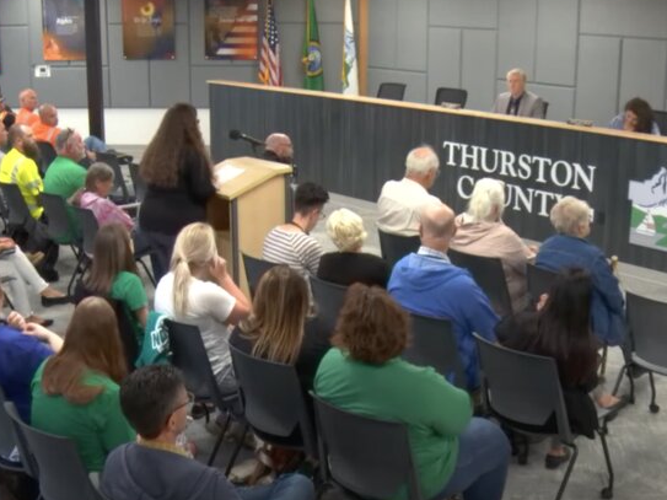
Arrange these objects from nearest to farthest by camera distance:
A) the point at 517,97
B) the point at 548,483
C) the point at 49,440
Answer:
the point at 49,440 < the point at 548,483 < the point at 517,97

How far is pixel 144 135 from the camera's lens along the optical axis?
618 inches

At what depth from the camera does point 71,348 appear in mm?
4155

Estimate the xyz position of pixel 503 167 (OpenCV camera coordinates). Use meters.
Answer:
(1.54, -0.75, 9.63)

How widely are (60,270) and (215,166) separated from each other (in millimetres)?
2357

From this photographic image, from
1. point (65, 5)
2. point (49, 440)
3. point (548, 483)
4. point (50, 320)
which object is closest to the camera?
point (49, 440)

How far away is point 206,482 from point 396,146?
25.2ft

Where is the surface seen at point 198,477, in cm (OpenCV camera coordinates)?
(-43, 72, 333)

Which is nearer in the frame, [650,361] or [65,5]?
[650,361]

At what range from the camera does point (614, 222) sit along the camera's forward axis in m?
8.77

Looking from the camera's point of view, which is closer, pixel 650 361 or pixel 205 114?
pixel 650 361

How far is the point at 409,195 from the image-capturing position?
23.3 feet

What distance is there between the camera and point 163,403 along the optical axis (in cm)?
336

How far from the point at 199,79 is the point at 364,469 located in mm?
12108

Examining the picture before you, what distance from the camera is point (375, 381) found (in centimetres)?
395

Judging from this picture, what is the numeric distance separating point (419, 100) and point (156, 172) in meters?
7.96

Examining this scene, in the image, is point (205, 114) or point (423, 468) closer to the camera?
point (423, 468)

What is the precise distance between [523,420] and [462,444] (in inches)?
26.7

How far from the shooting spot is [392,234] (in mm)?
6946

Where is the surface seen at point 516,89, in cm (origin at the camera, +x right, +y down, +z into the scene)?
(187, -164, 1079)

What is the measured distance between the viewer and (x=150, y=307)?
7.87 meters

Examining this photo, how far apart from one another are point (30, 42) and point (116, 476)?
12954 mm

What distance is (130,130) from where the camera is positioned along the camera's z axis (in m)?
15.7
